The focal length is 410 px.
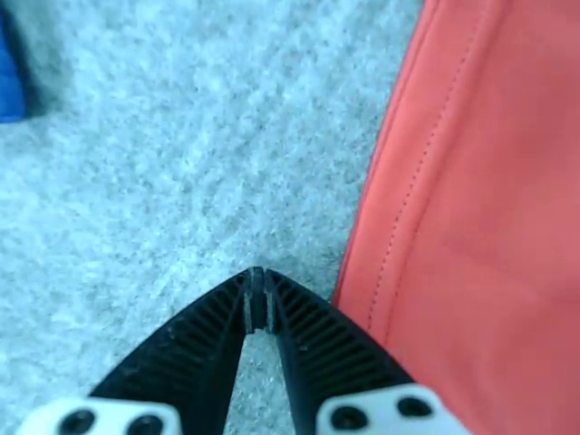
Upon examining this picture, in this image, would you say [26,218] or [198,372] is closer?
[198,372]

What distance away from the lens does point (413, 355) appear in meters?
0.124

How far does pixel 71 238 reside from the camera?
119mm

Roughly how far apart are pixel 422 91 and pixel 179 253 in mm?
80

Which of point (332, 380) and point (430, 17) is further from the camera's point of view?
point (430, 17)

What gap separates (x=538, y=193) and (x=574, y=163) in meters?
0.012

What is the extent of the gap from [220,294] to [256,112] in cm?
5.0

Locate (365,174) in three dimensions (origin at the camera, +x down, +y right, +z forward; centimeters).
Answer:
(-1.1, 2.5, 11.6)

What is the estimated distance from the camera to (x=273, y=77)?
111 millimetres

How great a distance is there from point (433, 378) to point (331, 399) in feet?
0.197

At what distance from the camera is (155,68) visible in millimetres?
110

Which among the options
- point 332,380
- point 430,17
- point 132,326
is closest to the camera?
point 332,380

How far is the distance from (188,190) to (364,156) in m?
0.051

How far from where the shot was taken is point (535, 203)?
0.115 m

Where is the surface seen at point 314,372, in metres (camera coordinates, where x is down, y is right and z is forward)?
(0.033, 0.008, 0.086)

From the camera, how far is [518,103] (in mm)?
109

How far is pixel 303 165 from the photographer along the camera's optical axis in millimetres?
115

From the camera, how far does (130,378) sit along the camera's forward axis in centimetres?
8.4

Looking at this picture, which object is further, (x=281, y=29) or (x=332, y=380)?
(x=281, y=29)

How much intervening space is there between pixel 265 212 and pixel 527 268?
0.076 m

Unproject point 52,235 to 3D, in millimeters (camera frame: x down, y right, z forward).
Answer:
(7, -65, 119)

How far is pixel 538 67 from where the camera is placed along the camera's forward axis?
0.107m

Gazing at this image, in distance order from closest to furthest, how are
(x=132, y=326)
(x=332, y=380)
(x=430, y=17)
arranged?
(x=332, y=380)
(x=430, y=17)
(x=132, y=326)
